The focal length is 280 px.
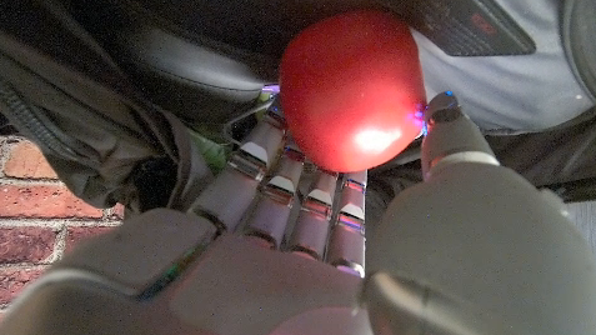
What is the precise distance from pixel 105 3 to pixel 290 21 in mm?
86

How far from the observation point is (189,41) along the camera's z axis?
16.0 centimetres

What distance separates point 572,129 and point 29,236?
77.5cm

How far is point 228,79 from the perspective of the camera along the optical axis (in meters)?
0.191

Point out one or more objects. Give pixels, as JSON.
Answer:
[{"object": "red ball", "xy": [352, 89]}]

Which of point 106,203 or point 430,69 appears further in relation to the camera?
point 106,203

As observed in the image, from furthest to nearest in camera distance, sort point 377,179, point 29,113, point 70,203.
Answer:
1. point 70,203
2. point 377,179
3. point 29,113

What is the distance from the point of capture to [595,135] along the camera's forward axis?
0.158 metres

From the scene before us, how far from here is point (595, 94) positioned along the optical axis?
0.279ft

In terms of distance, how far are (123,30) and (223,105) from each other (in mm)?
78

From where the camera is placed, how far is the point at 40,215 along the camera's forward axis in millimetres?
554

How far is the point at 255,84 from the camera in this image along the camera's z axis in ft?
0.650

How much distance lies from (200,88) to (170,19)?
0.055 metres

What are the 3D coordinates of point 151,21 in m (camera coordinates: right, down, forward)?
(-0.071, -0.066, 0.152)

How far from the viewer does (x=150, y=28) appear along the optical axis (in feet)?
0.511

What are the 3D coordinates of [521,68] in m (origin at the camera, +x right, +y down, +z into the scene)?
(0.117, -0.048, 0.137)

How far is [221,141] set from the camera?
271 millimetres

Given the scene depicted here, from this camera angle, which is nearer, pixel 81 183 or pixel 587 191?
pixel 587 191
